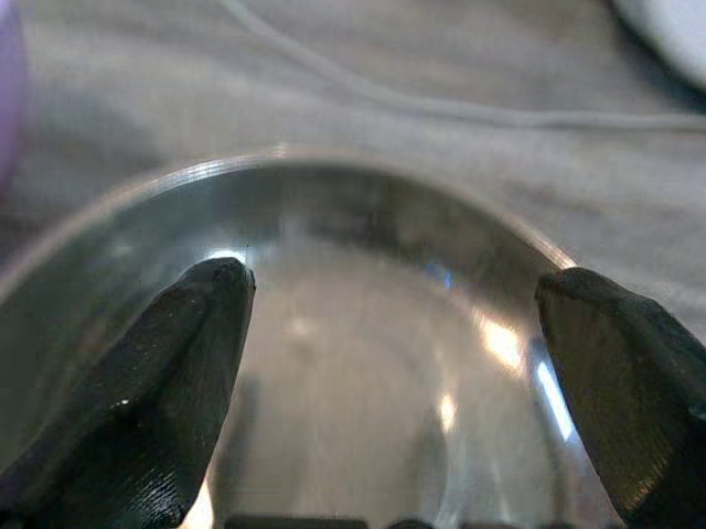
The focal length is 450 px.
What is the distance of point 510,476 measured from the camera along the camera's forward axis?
0.119 metres

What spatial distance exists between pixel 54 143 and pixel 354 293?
0.117 m

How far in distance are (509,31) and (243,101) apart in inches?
7.85

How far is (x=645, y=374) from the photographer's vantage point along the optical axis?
0.065 m

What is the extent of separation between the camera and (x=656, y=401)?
0.063m

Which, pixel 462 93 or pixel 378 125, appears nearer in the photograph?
pixel 378 125

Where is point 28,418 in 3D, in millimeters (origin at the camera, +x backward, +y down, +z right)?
(-105, 38, -76)

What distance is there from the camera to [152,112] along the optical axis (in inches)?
6.89

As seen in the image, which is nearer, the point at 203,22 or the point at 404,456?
the point at 404,456

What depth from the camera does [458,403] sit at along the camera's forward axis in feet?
0.431

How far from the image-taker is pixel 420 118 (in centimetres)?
20.9

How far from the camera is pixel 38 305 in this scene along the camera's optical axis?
0.108 meters

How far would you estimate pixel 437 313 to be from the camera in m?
0.149

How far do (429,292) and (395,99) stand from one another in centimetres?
10.8

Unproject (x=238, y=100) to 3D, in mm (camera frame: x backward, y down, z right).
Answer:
(-190, -67, -48)

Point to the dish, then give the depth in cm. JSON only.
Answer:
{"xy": [364, 331], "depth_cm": 13.9}

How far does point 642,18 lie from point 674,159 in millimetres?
100

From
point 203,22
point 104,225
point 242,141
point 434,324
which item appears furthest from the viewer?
point 203,22
